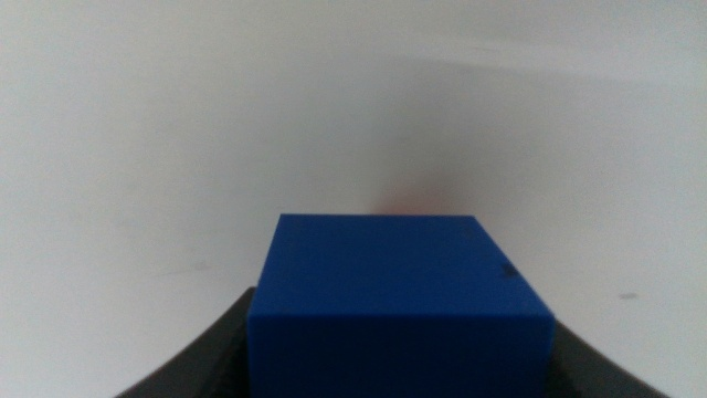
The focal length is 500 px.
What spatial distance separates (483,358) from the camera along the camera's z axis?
4.22 inches

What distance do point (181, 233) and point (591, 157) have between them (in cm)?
24.6

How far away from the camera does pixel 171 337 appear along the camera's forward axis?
1.005 feet

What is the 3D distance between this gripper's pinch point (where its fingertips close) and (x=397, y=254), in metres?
0.026

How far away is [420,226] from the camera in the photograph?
16.7 centimetres

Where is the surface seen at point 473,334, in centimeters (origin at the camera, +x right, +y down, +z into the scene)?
(2.6, 2.9, 10.7)

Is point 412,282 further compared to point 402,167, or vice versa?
point 402,167

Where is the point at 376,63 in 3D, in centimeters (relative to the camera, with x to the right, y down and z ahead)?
(1.3, -7.9, 29.6)

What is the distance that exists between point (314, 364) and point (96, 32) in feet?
0.931

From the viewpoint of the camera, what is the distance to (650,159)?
0.287 meters

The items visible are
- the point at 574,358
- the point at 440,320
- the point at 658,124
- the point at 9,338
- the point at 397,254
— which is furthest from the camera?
the point at 9,338

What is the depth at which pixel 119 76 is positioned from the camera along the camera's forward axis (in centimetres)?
30.5

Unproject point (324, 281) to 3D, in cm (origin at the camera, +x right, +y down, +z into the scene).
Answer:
(-0.7, 2.0, 12.0)

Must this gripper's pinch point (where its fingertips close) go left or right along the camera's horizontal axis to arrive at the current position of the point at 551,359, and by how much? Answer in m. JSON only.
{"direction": "right", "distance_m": 0.028}

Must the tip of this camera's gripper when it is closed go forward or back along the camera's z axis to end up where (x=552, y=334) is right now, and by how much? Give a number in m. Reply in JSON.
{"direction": "back", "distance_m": 0.023}

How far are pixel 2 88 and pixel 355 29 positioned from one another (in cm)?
22.1

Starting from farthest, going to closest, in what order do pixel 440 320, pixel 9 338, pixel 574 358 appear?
pixel 9 338
pixel 440 320
pixel 574 358

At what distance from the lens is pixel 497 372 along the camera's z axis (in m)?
0.115

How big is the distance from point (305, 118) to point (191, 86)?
7.2 centimetres

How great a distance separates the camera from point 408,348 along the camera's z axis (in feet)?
0.351

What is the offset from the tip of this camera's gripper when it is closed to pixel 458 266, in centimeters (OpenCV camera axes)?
(2.1, -1.4, 1.2)

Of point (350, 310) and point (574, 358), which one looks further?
point (350, 310)

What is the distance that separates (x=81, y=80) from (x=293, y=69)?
131 mm

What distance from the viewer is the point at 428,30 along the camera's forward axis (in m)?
0.296

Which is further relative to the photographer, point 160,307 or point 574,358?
point 160,307

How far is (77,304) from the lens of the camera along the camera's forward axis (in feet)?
1.017

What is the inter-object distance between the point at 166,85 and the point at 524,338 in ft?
0.884
